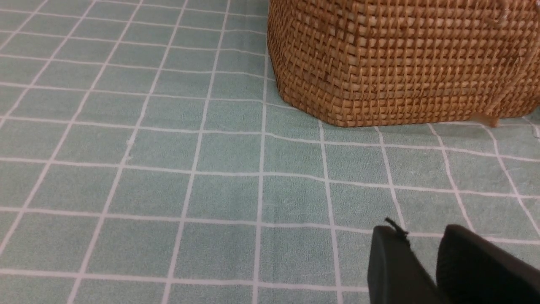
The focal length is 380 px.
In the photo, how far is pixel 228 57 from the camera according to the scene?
1.229 feet

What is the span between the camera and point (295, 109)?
329 mm

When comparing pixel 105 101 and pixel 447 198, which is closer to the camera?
pixel 447 198

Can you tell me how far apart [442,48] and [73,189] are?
0.27 m

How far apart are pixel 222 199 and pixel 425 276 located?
7.20 inches

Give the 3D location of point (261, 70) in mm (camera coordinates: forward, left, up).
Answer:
(365, 12, 83)

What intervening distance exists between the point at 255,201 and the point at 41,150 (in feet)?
0.51

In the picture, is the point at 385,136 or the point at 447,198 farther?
the point at 385,136

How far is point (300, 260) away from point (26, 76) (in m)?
0.28

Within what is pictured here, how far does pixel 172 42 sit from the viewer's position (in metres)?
0.38

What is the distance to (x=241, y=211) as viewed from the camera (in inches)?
9.89

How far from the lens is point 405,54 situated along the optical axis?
0.27 meters

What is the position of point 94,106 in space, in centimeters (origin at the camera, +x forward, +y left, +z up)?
(30.7, 14.4, 4.1)

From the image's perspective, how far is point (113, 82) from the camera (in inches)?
13.00

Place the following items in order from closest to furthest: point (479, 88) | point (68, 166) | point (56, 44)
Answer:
point (68, 166), point (479, 88), point (56, 44)

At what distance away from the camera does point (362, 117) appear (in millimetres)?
309

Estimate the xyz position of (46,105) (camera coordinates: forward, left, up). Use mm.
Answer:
(302, 179, 41)

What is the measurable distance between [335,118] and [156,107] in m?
0.15

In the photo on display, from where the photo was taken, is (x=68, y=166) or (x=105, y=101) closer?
(x=68, y=166)

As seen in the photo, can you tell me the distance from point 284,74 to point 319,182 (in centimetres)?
10.3

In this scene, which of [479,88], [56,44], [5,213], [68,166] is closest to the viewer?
[5,213]

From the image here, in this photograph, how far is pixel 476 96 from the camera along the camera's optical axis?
1.027 ft

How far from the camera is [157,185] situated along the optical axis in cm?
25.9
